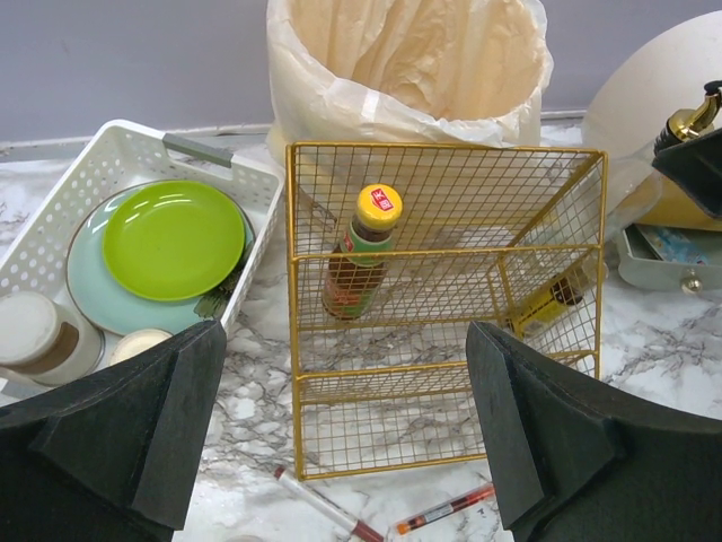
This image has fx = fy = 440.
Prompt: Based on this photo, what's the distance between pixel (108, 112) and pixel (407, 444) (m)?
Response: 0.54 meters

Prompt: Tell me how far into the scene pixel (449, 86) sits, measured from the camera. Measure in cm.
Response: 51 centimeters

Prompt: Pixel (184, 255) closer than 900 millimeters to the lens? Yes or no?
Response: yes

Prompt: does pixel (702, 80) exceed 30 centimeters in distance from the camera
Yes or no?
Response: yes

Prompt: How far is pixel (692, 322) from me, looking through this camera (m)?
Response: 0.58 meters

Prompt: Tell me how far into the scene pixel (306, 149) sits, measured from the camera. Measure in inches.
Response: 13 inches

